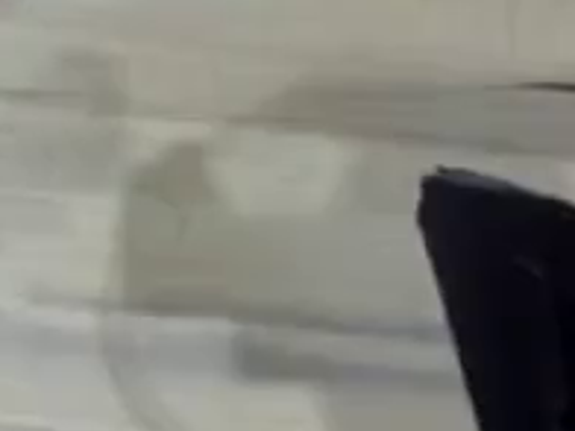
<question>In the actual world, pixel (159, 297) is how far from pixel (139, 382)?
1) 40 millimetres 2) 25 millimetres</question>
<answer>1) 40 millimetres</answer>
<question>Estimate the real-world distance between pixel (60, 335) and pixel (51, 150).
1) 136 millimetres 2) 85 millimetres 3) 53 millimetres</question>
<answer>2) 85 millimetres</answer>
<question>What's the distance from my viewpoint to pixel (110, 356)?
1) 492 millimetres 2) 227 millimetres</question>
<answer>1) 492 millimetres</answer>
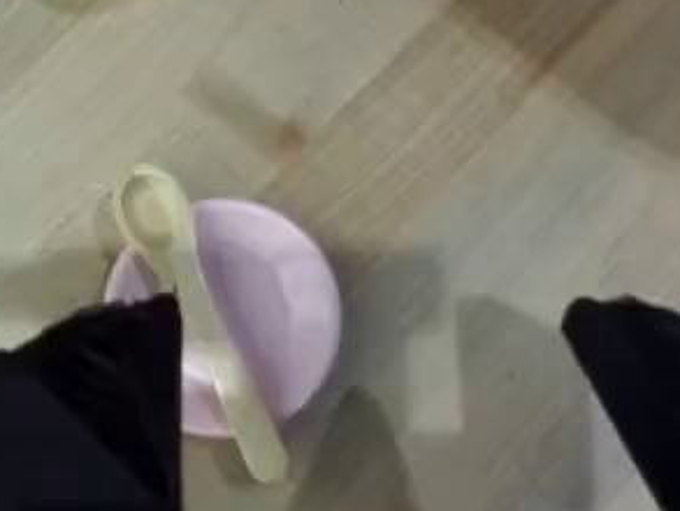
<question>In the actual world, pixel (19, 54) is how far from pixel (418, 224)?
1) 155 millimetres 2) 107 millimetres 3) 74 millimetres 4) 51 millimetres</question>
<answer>1) 155 millimetres</answer>
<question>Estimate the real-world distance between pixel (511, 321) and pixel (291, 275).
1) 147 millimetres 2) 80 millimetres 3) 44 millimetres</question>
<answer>2) 80 millimetres</answer>
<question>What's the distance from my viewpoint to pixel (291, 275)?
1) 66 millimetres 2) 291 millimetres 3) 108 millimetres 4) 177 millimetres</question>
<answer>2) 291 millimetres</answer>
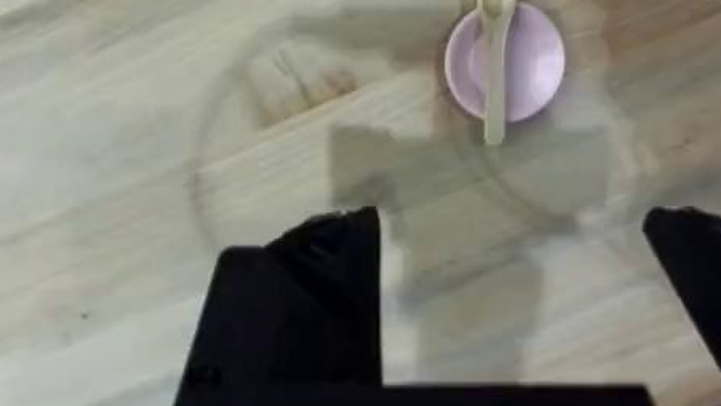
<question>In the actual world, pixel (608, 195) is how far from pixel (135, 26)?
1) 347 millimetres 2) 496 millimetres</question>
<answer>1) 347 millimetres</answer>
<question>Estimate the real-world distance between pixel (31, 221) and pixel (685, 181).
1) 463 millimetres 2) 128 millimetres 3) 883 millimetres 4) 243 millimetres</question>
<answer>1) 463 millimetres</answer>
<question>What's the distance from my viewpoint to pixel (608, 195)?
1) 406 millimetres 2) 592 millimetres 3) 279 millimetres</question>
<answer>1) 406 millimetres</answer>
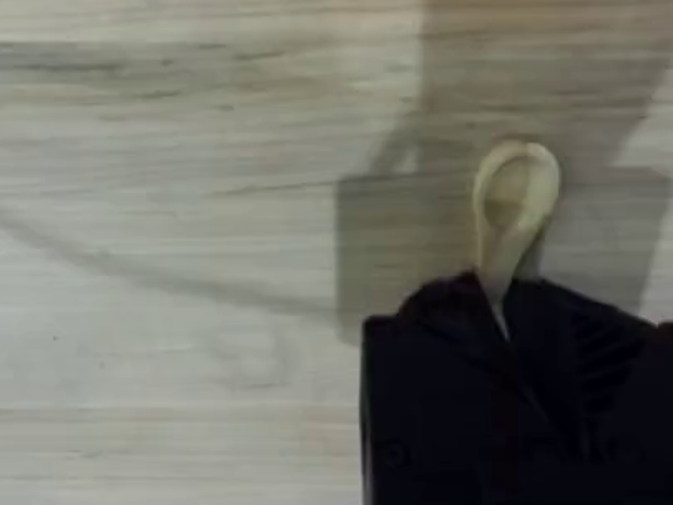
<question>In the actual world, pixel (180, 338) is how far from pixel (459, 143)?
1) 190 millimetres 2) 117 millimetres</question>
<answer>2) 117 millimetres</answer>
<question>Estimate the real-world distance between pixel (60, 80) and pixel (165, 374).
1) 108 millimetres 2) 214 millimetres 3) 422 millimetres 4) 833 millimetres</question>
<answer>1) 108 millimetres</answer>
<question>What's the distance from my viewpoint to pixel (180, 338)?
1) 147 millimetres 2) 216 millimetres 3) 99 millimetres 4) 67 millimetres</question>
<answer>2) 216 millimetres</answer>
